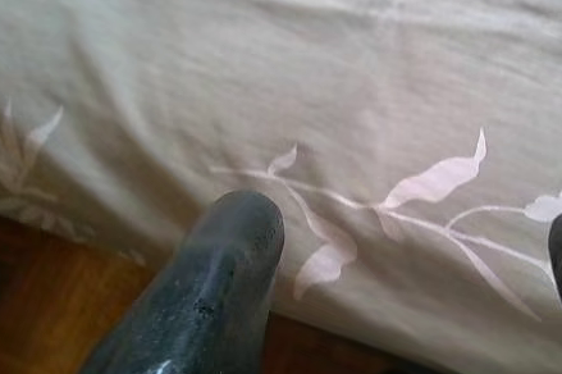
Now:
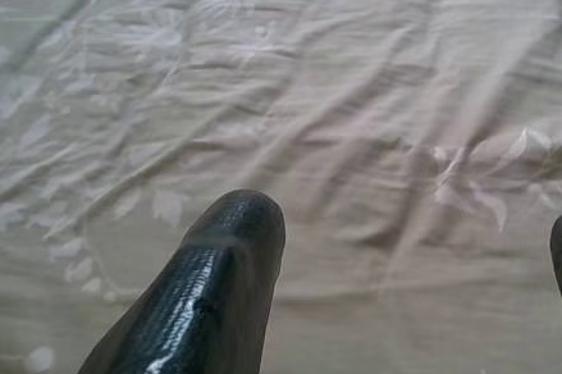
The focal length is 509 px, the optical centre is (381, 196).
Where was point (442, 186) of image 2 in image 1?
out of view
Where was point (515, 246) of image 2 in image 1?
[554, 5]
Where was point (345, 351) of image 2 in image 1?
[326, 75]
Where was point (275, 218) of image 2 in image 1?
on the gripper
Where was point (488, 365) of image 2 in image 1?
[490, 127]
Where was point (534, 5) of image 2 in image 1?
out of view
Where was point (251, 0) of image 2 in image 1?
out of view
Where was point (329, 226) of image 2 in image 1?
out of view
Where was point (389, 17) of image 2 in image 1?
out of view
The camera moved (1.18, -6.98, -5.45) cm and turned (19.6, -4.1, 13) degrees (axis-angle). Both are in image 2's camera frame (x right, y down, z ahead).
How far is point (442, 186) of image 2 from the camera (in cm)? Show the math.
Same point in image 1: out of view, so can't triangulate
Estimated depth ~ 41.5 cm
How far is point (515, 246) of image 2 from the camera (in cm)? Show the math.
Same point in image 1: (554, 5)
Lens distortion: small
Corrected for the turn = (554, 5) rotated by (-19.6, 4.1, -13) degrees = (554, 148)
Parallax in y = 148 - 246 = -98 px
Pixels from centre = 148 - 196 = -48 px
Depth = (focal length * move down - pixels from centre * move ahead) / parallax = (509 * (-6.98) - (-48) * (-5.45)) / (-98) = (-3552.82 - 261.6) / (-98) = -3814.42 / (-98) = 38.9 cm
